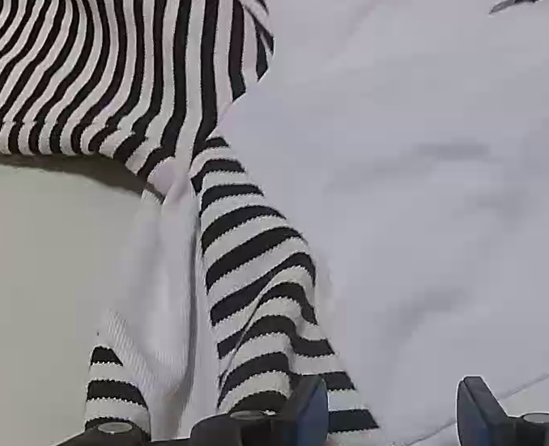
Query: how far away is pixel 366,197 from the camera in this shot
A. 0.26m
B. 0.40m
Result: A. 0.26m
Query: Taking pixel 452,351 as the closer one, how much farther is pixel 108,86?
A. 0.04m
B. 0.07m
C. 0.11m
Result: C. 0.11m
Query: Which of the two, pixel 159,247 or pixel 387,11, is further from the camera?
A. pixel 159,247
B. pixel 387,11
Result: B. pixel 387,11
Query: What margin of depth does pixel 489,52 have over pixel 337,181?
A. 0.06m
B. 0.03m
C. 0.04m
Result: C. 0.04m
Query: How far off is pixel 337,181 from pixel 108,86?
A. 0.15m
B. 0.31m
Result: A. 0.15m
